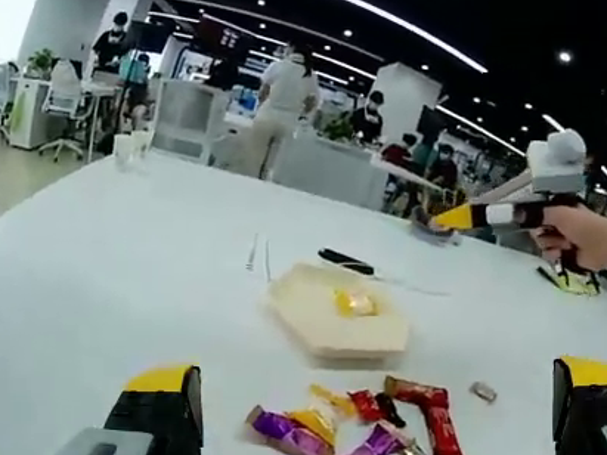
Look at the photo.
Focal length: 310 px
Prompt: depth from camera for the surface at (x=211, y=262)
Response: 50.2 cm

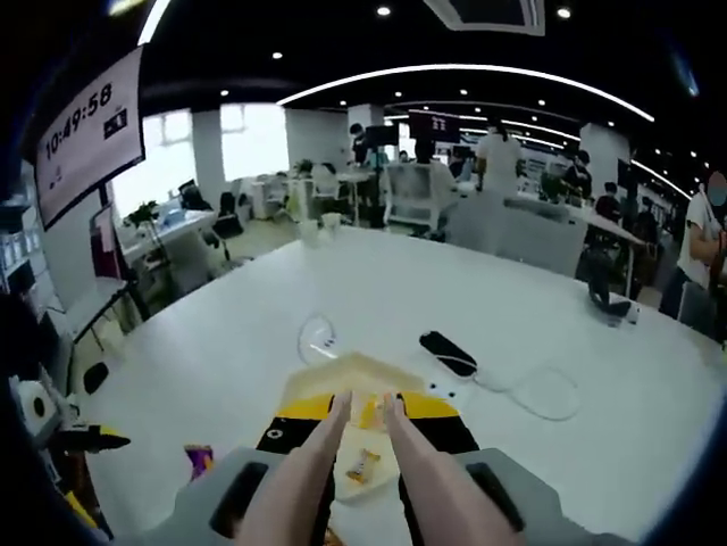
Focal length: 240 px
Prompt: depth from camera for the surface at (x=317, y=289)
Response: 59.4 cm

